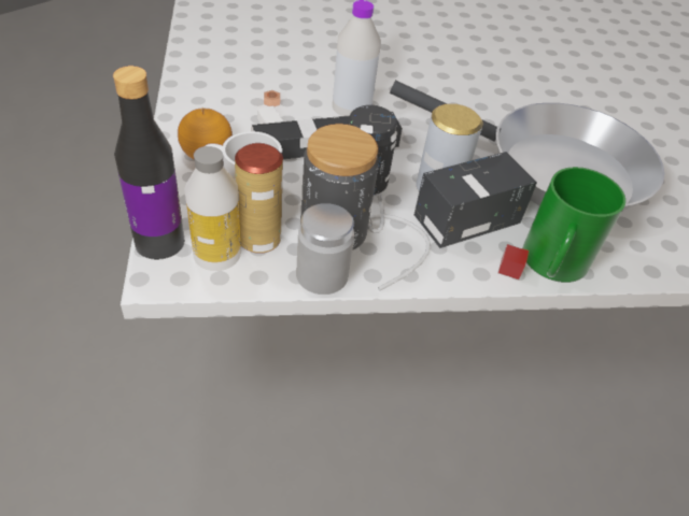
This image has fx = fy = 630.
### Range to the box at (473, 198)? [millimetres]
768 mm

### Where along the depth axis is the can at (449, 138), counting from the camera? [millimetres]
787 mm

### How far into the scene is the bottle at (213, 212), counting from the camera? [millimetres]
682 mm

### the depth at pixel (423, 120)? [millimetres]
1001 mm

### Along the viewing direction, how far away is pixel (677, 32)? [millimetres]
1295 mm

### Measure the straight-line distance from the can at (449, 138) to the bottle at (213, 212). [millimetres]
308 mm

